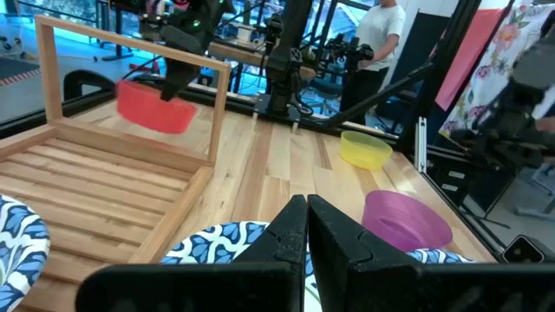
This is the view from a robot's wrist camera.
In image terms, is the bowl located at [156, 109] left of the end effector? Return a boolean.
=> True
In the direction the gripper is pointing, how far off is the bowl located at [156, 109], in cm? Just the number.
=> 33.4
